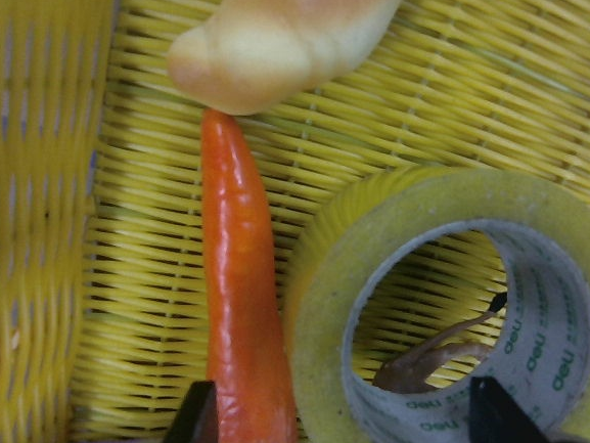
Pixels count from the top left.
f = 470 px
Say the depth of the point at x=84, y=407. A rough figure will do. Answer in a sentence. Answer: The z-distance from the camera to the point at x=84, y=407 is 0.20 metres.
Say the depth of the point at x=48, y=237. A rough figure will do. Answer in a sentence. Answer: The z-distance from the camera to the point at x=48, y=237 is 0.15 metres.
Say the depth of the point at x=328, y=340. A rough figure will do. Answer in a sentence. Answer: The z-distance from the camera to the point at x=328, y=340 is 0.14 metres.
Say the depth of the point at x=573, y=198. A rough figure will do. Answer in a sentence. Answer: The z-distance from the camera to the point at x=573, y=198 is 0.13 metres.
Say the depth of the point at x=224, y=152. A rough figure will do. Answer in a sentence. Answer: The z-distance from the camera to the point at x=224, y=152 is 0.15 metres.
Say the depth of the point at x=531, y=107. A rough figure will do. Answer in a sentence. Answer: The z-distance from the camera to the point at x=531, y=107 is 0.18 metres.
